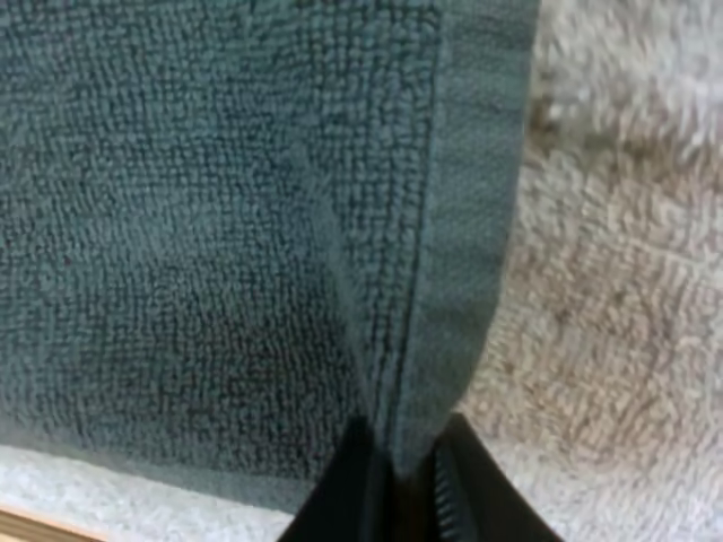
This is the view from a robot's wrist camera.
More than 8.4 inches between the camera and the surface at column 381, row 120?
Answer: No.
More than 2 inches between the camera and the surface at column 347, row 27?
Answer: Yes.
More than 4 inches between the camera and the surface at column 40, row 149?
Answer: Yes.
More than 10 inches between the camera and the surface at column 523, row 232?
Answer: No.
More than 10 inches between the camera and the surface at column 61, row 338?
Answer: No.
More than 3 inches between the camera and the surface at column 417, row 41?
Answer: Yes.
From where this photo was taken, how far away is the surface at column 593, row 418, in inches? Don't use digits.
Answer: Six inches.
